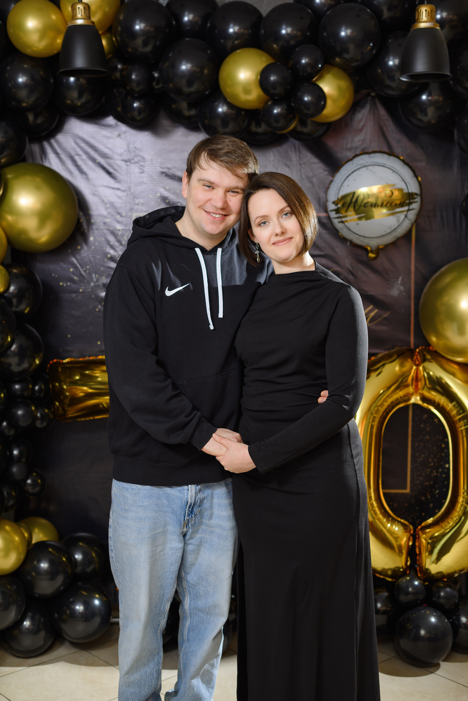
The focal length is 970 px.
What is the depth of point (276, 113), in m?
3.233
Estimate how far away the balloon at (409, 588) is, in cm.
359.5
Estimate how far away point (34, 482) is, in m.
3.675
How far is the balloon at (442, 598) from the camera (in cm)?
363.0
